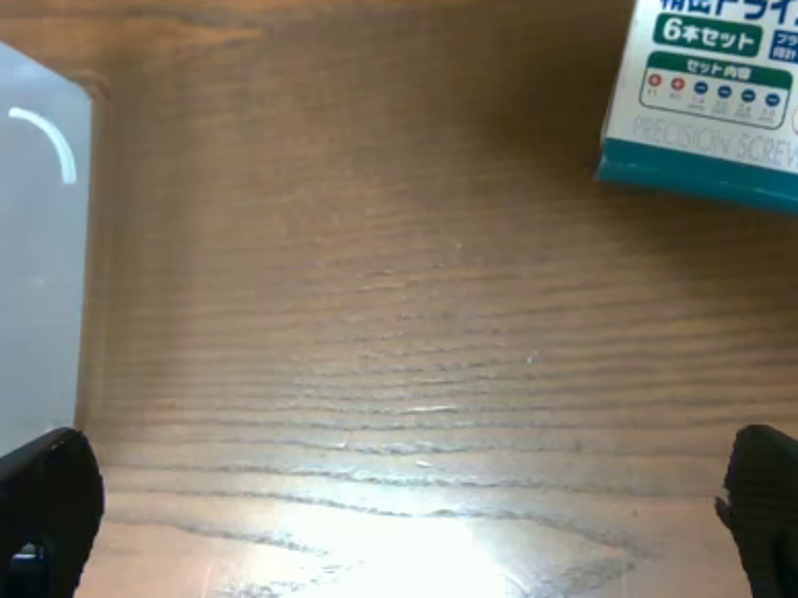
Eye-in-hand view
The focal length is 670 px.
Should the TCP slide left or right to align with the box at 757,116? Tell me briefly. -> To grasp the box at 757,116, the jaws have to slide right.
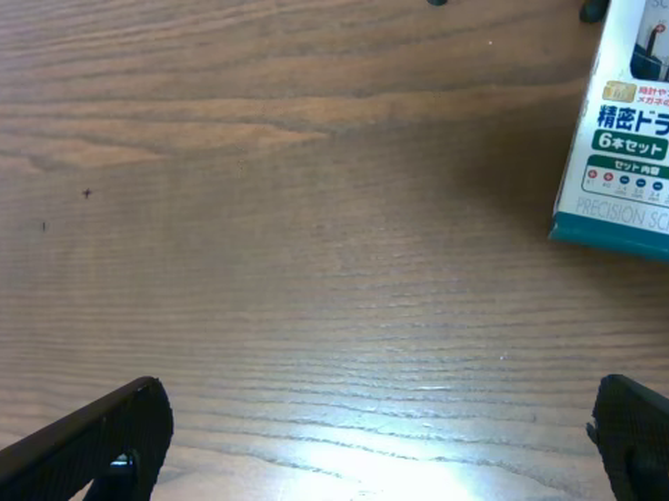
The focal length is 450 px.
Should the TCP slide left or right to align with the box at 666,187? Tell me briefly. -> To grasp the box at 666,187, the jaws have to slide right.
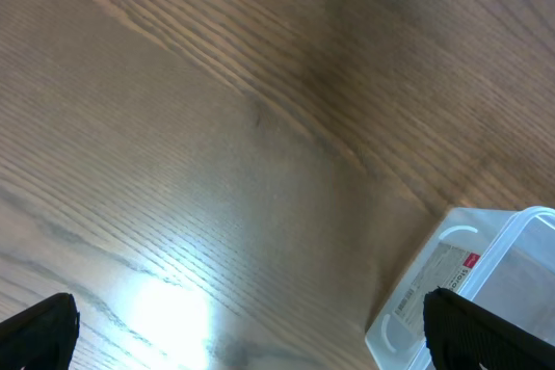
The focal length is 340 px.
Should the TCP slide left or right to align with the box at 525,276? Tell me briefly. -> To grasp the box at 525,276, the jaws have to slide right.
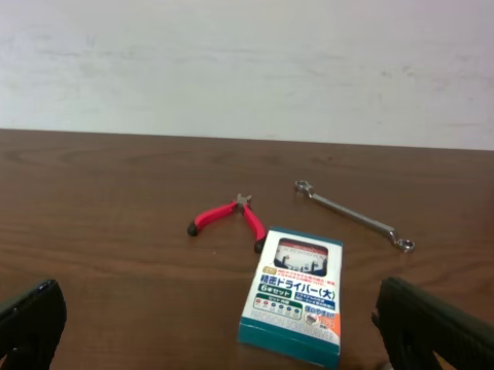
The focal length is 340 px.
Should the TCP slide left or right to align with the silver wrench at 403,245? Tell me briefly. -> To grasp the silver wrench at 403,245, the jaws have to slide right.
